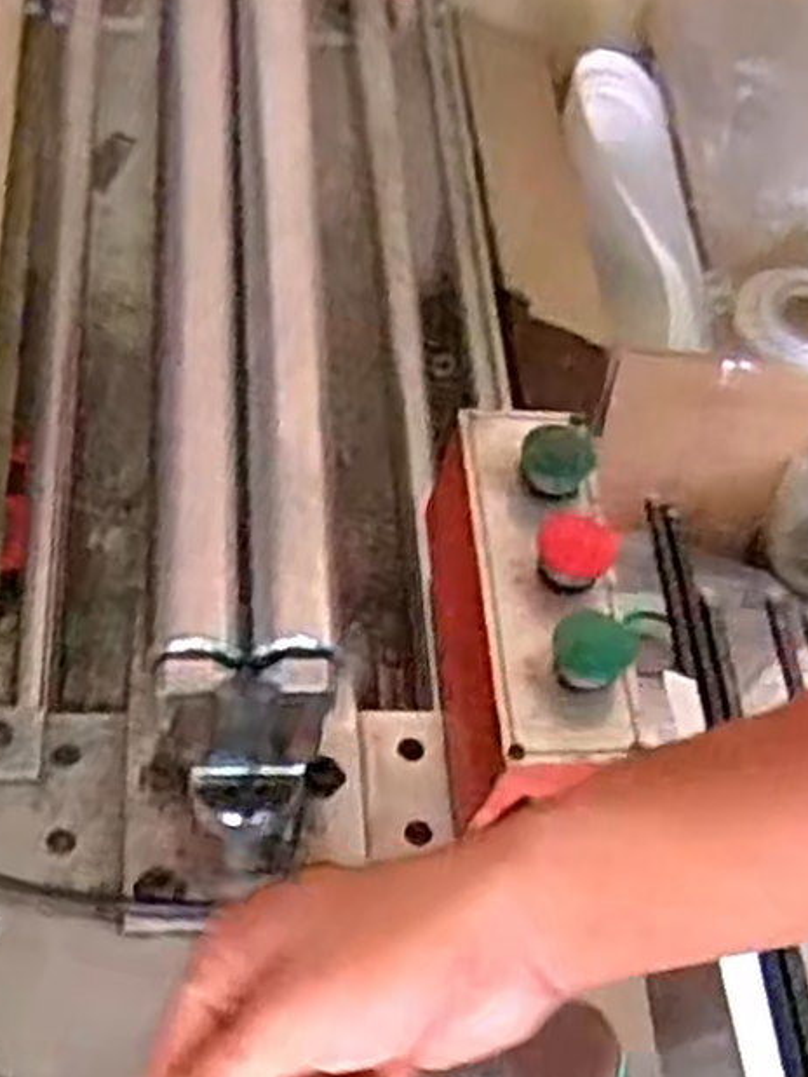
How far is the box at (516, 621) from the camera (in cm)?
72.0
